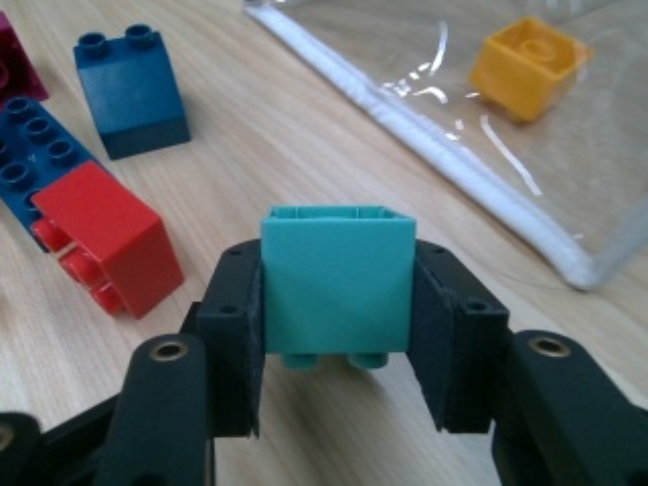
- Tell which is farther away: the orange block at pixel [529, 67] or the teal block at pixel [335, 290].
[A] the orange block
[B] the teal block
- A
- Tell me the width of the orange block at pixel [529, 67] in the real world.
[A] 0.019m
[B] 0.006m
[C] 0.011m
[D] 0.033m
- D
